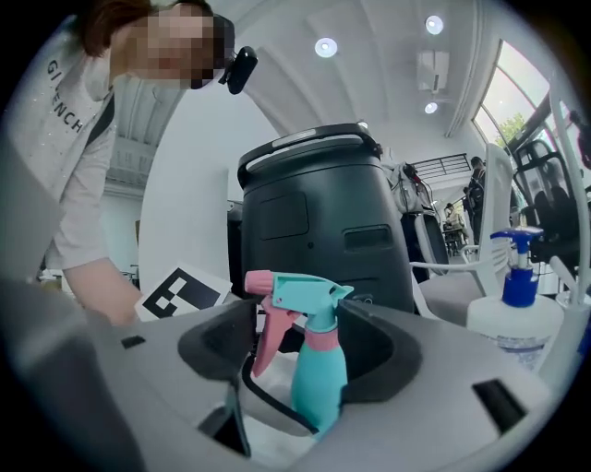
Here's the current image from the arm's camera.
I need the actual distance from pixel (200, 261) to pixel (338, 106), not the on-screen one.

6149 millimetres

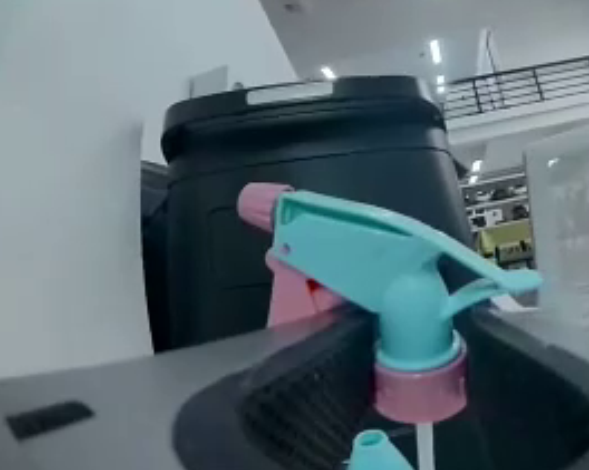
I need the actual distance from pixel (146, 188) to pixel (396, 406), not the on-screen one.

905 millimetres

